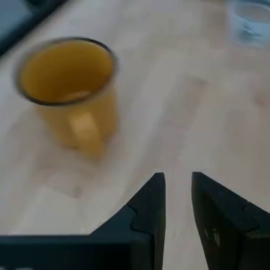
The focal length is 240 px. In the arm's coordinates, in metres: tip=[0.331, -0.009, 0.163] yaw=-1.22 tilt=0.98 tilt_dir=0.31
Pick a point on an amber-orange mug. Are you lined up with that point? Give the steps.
Amber-orange mug: at (66, 82)
Spot straight below the gripper: (153, 255)
Error right in the picture ≈ -0.125 m
Error up in the picture ≈ 0.211 m
Picture right, in the arm's axes = (cos(yaw), sin(yaw)) = (cos(-1.22), sin(-1.22)) = (0.344, -0.939)
Picture up, in the arm's axes = (-sin(yaw), cos(yaw)) = (0.939, 0.344)
Move = error right × picture right + error up × picture up = -0.125 × (0.344, -0.939) + 0.211 × (0.939, 0.344) = (0.155, 0.190) m
Target = tip + move = (0.331, -0.009) + (0.155, 0.190) = (0.486, 0.181) m
Length of the move = √(0.155² + 0.190²) = 0.245 m
Lined up (within 0.02 m)? 0.245 ≥ 0.02, so no
